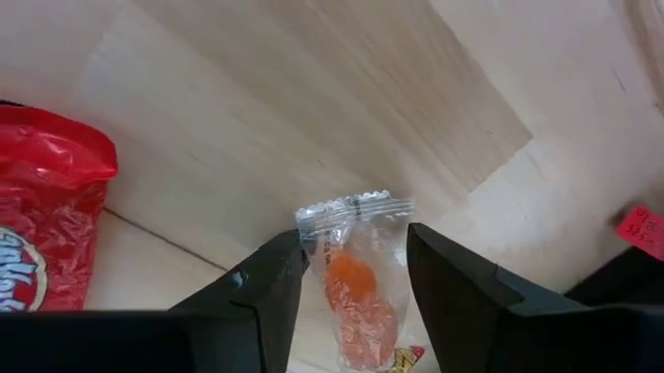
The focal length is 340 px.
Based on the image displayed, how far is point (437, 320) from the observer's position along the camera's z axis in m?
0.084

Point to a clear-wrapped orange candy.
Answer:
(354, 285)

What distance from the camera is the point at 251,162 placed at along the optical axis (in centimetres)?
9.1

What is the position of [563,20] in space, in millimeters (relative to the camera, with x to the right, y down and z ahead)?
(59, -42, 85)

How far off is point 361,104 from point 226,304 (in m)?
0.057

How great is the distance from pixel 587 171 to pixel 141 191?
138 millimetres

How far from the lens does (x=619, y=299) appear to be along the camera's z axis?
13.6 cm

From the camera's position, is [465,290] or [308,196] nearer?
[465,290]

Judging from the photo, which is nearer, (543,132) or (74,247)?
(74,247)

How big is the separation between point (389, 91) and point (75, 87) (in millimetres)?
74

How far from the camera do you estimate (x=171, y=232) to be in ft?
0.324

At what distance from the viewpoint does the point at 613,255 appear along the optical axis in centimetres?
13.5

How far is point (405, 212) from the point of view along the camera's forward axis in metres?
0.107

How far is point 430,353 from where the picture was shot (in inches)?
5.97

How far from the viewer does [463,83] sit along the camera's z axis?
3.52 inches

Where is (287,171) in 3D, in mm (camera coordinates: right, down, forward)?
(-12, -4, 94)

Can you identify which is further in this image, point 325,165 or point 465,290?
point 325,165

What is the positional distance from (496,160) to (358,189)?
0.143 ft
